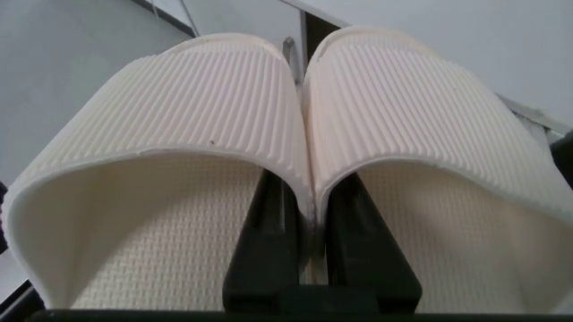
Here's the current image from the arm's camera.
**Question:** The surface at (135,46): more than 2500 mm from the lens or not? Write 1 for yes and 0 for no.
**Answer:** 0

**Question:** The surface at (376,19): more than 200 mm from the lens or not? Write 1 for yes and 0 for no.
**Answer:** 1

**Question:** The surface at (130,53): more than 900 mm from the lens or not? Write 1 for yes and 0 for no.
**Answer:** 1

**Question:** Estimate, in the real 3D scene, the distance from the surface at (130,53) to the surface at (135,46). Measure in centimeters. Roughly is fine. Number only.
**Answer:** 5

